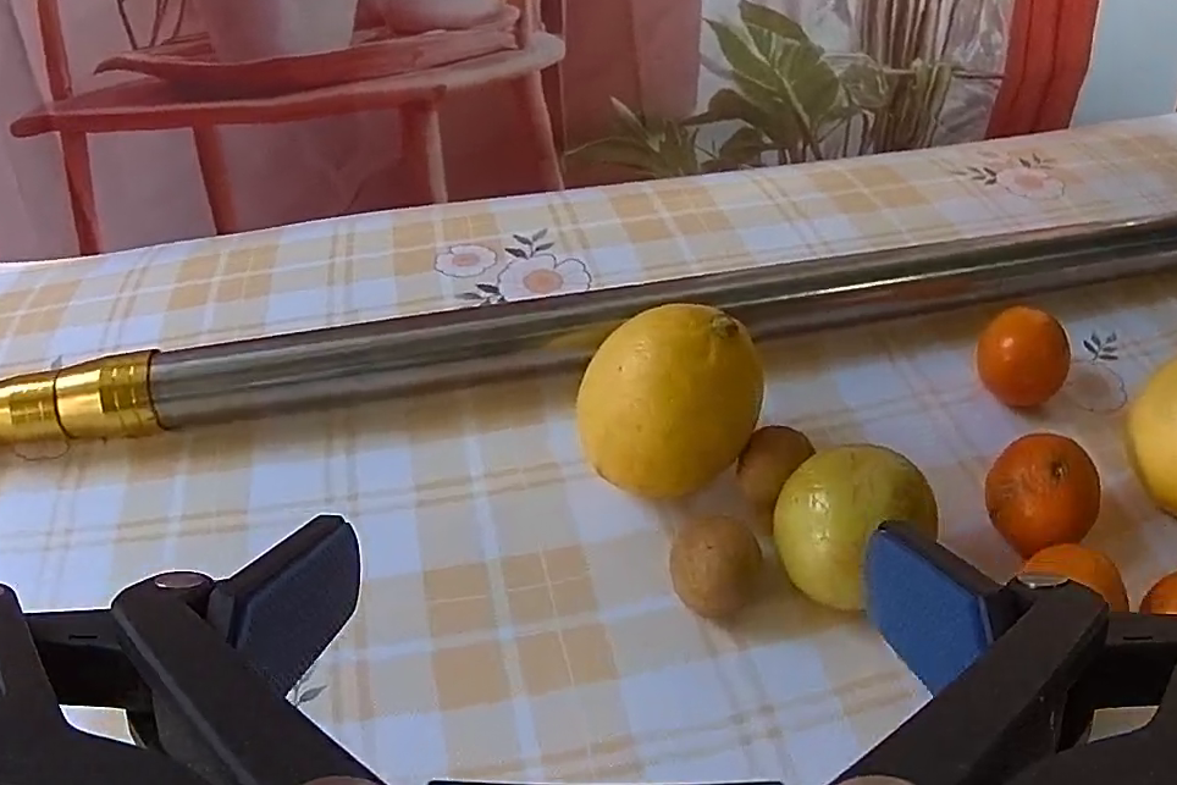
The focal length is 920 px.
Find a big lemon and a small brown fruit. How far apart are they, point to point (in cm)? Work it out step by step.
Big lemon: pixel (668, 401), depth ≈ 25.6 cm
Small brown fruit: pixel (716, 554), depth ≈ 24.6 cm
Gap across the image ≈ 4.4 cm
Depth gap = 25.6 − 24.6 = 1.0 cm
Straight-line distance = √(gap across the image² + depth gap²) = √(4.4² + 1.0²) = 4.5 cm
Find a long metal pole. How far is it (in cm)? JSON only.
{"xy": [152, 390], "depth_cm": 29.9}
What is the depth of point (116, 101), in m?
0.660
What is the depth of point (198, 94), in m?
0.672
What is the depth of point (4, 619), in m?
0.078
